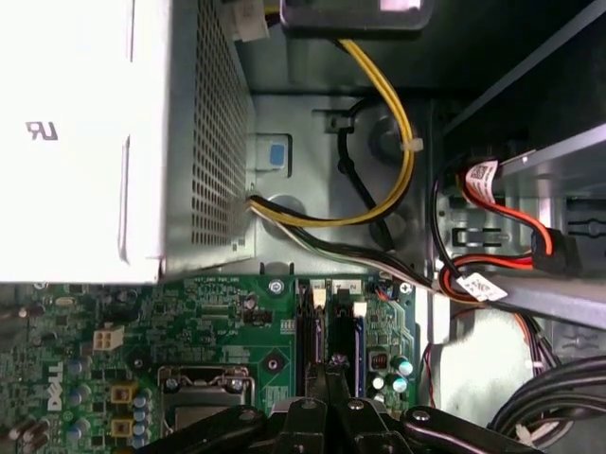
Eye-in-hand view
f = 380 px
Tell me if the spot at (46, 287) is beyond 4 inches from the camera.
Yes.

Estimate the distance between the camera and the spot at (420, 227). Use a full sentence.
The spot at (420, 227) lies at roughly 8.8 inches from the camera.

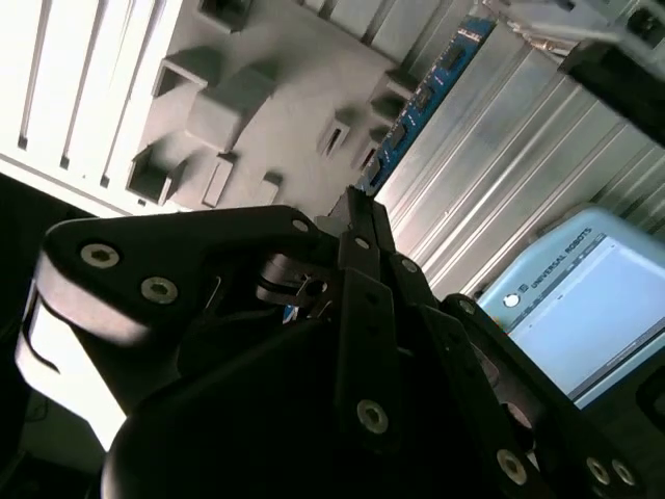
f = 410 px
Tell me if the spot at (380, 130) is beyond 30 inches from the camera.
No.

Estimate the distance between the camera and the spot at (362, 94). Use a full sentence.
The spot at (362, 94) lies at roughly 14.0 inches from the camera.

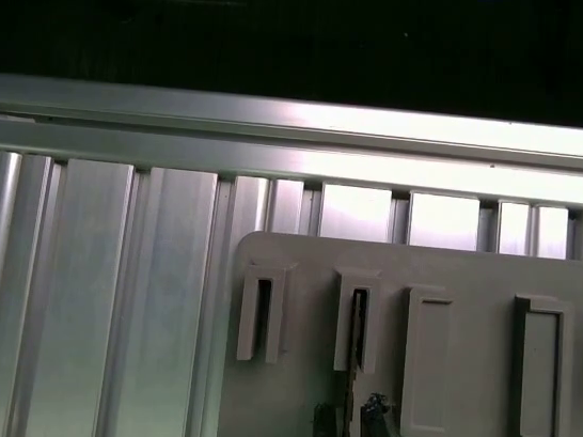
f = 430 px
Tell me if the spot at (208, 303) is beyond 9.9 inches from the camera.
No.

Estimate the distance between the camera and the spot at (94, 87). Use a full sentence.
The spot at (94, 87) lies at roughly 7.6 inches from the camera.

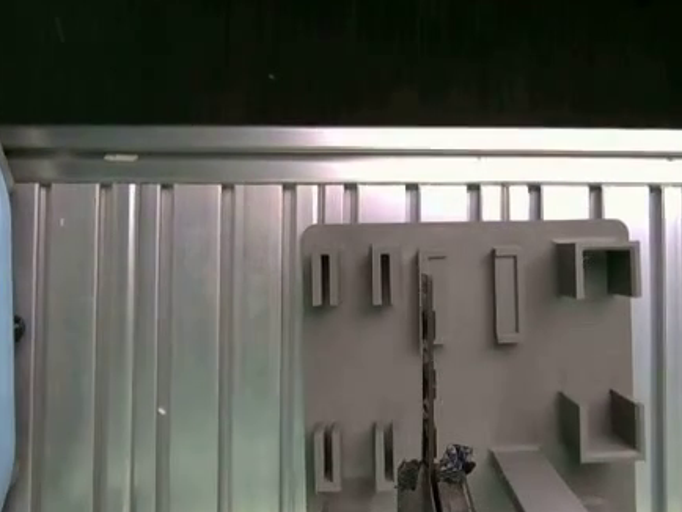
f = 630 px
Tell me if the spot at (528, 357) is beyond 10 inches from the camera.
Yes.

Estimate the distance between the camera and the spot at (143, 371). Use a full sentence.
The spot at (143, 371) lies at roughly 16.2 inches from the camera.

